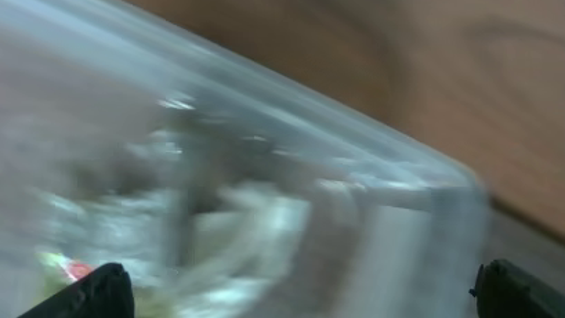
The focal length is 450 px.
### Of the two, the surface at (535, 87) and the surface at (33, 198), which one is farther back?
the surface at (535, 87)

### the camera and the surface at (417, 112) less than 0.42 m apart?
yes

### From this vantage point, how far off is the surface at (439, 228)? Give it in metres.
0.302 m

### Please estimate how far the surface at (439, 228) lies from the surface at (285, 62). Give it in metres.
0.151 m

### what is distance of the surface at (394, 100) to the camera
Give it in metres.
0.302 m

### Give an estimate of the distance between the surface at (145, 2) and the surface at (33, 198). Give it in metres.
0.127 m

